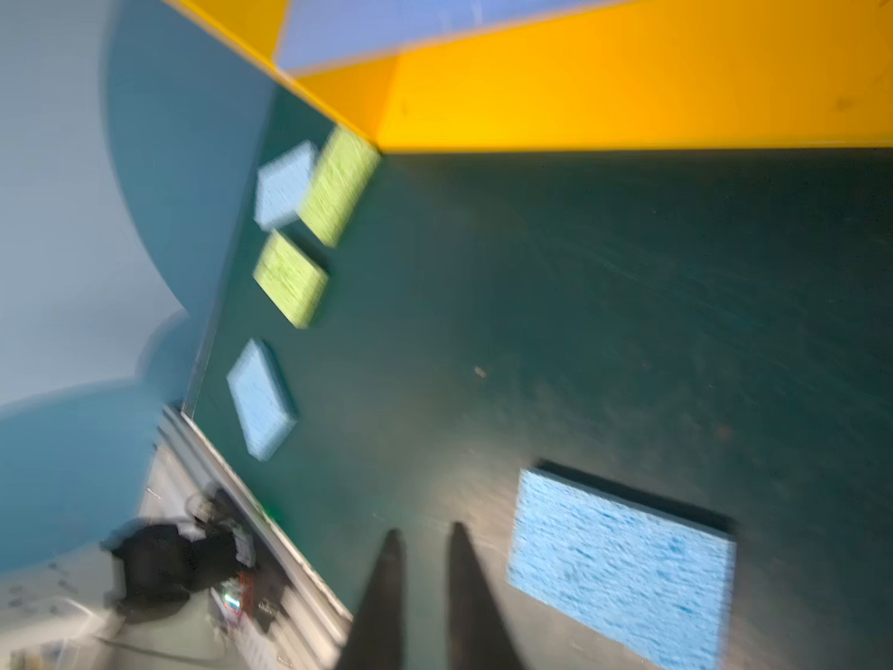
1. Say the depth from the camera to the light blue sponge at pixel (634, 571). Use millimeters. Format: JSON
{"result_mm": 239}
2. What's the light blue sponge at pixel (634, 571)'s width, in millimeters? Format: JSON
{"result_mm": 79}
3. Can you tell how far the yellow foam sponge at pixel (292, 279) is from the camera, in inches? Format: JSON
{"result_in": 19.4}
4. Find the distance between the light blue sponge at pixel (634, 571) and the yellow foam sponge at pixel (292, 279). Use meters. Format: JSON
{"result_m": 0.430}
